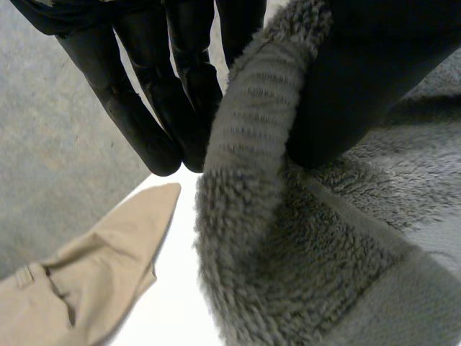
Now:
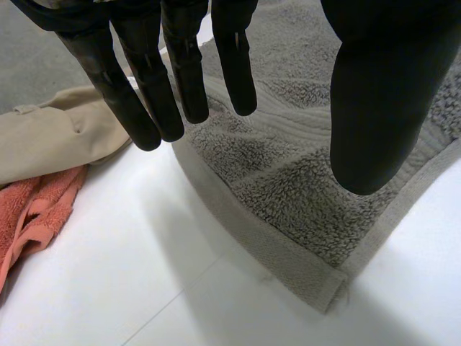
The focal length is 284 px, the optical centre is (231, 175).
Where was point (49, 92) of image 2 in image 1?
[59, 218]
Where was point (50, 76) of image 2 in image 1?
[60, 203]
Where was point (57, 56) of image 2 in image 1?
[67, 184]
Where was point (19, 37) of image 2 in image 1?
[31, 174]
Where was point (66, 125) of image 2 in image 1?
[60, 317]
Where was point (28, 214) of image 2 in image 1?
out of view
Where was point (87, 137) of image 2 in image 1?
[82, 326]
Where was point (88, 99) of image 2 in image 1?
[90, 249]
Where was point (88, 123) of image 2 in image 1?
[85, 299]
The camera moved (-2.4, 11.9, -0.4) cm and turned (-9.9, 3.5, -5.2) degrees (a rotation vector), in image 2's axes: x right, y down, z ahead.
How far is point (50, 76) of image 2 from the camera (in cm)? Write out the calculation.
Match in image 1: (60, 203)
Lens distortion: small
Without the rotation = (60, 203) rotated by (9.9, -3.5, 5.2) degrees = (35, 137)
Shift in y = 137 - 76 = 61 px
Pixels from centre = 137 - 175 = -38 px
Depth = (focal length * move down - pixels from centre * move ahead) / shift = (284 * 11.9 - (-38) * (-0.4)) / 61 = (3379.6 - 15.2) / 61 = 3364.4 / 61 = 55.2 cm
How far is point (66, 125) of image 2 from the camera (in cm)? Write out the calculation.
Match in image 1: (60, 317)
Lens distortion: small
Without the rotation = (60, 317) rotated by (9.9, -3.5, 5.2) degrees = (38, 248)
Shift in y = 248 - 125 = 123 px
Pixels from centre = 248 - 175 = 73 px
Depth = (focal length * move down - pixels from centre * move ahead) / shift = (284 * 11.9 - 73 * (-0.4)) / 123 = (3379.6 - (-29.2)) / 123 = 3408.8 / 123 = 27.7 cm
